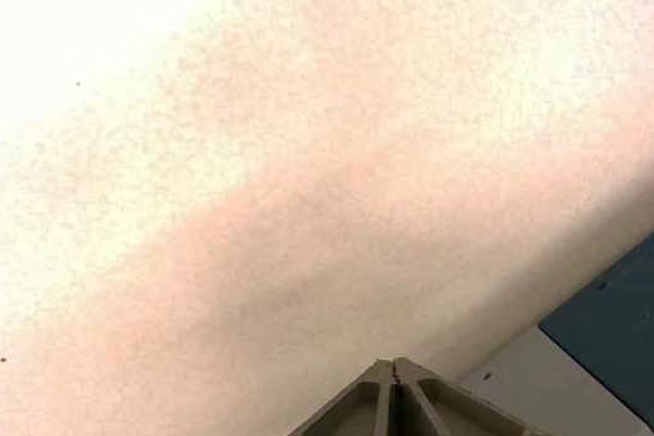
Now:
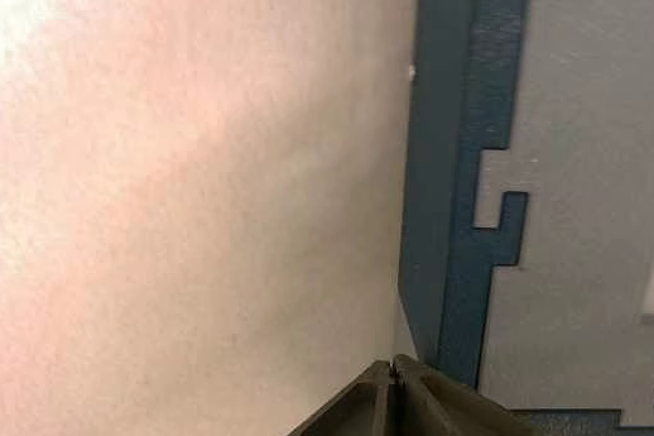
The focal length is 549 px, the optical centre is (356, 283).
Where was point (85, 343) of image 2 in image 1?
out of view
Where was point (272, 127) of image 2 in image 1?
[336, 389]
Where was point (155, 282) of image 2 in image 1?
out of view
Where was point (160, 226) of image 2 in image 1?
out of view
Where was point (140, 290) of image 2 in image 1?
out of view
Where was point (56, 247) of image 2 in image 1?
out of view
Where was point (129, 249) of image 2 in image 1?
out of view
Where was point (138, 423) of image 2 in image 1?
out of view
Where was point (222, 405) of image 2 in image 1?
out of view
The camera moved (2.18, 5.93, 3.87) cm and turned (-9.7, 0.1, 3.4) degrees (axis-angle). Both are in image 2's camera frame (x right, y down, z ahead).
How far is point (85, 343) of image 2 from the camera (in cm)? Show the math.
In image 1: out of view, so can't triangulate
Depth ~ 21.6 cm
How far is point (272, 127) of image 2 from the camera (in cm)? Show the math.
In image 1: (336, 389)
Lens distortion: small
Without the rotation = (336, 389) rotated by (9.7, -0.1, -3.4) degrees = (339, 296)
Parallax in y = 296 - 127 = 169 px
Pixels from centre = 296 - 283 = 13 px
Depth = (focal length * move down - pixels from centre * move ahead) / parallax = (549 * 5.93 - 13 * 3.87) / 169 = (3255.57 - 50.31) / 169 = 3205.26 / 169 = 19.0 cm
